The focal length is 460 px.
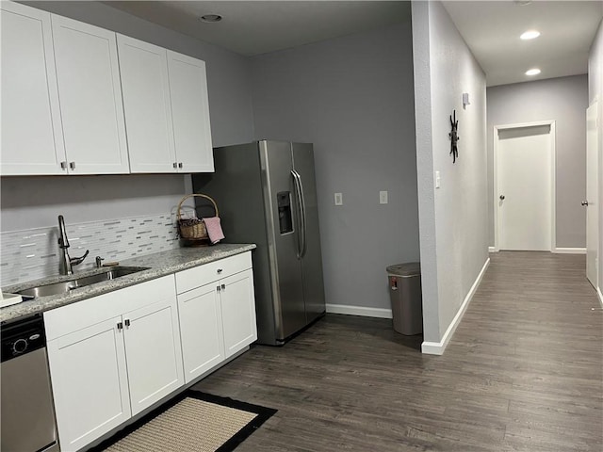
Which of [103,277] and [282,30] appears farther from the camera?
[282,30]

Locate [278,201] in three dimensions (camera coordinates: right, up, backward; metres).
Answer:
(-0.19, 0.21, -3.78)

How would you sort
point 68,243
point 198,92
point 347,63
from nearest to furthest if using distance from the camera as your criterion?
point 68,243
point 198,92
point 347,63

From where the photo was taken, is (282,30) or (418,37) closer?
(418,37)

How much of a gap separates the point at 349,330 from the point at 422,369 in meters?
0.98

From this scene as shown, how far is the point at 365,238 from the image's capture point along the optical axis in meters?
4.40

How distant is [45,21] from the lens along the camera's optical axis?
243 cm

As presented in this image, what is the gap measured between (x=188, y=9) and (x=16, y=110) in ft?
5.16

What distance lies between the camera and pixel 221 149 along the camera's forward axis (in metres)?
3.78

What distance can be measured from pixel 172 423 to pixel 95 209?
57.8 inches

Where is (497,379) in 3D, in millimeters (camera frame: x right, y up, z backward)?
(1263, -985, -2955)

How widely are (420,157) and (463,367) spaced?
149 centimetres

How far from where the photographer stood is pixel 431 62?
320cm

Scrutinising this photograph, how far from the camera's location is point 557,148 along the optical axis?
22.9 feet

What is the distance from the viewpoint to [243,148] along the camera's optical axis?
3670 millimetres

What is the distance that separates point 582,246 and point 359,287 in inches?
177

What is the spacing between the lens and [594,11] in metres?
3.90

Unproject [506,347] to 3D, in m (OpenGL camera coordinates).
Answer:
(1.55, -0.92, -3.48)

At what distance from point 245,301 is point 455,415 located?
171 centimetres

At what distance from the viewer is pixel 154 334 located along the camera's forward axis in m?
2.71

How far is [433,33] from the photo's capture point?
10.8 feet

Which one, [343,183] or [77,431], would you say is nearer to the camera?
[77,431]

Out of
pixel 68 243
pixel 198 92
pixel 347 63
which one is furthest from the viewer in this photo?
pixel 347 63
